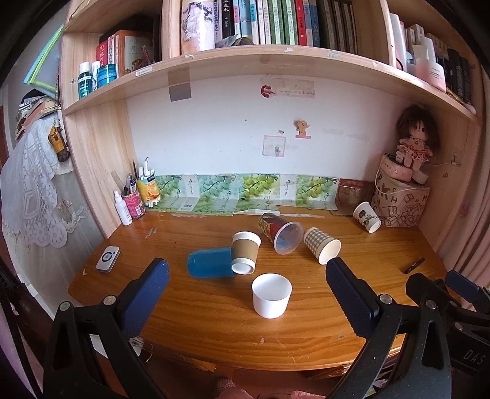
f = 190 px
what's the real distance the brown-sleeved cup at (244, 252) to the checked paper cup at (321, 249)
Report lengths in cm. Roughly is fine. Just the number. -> 18
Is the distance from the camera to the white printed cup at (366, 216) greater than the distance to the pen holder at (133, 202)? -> No
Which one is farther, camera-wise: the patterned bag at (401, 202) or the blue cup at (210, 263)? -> patterned bag
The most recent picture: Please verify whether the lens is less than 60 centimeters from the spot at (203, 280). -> Yes
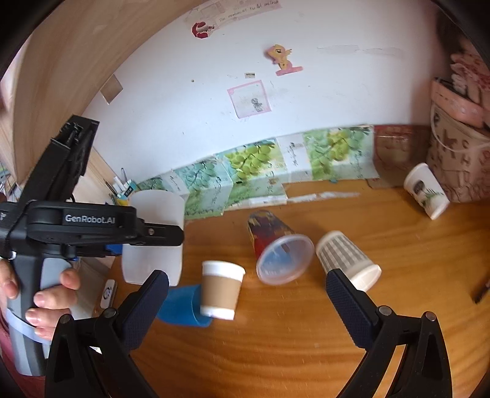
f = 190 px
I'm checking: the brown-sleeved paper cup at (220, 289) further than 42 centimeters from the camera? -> No
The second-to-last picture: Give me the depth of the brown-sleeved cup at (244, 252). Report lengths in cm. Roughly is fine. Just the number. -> 41
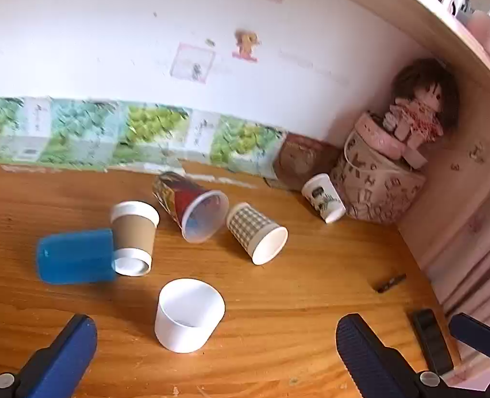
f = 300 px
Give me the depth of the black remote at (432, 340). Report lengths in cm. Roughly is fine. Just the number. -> 45
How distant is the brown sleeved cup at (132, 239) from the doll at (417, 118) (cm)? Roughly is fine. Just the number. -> 62
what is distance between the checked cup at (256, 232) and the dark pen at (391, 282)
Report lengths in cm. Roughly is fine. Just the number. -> 32
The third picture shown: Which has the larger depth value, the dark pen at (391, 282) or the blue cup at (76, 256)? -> dark pen
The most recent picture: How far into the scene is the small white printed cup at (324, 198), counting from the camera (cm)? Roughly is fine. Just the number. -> 60
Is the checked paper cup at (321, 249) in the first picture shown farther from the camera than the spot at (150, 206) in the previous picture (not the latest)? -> Yes
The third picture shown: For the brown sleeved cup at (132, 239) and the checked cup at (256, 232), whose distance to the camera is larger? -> checked cup
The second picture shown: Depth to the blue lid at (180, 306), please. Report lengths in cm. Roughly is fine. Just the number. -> 26
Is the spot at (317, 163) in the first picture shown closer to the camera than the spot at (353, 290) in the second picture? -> No
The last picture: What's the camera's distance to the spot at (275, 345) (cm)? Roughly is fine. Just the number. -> 37
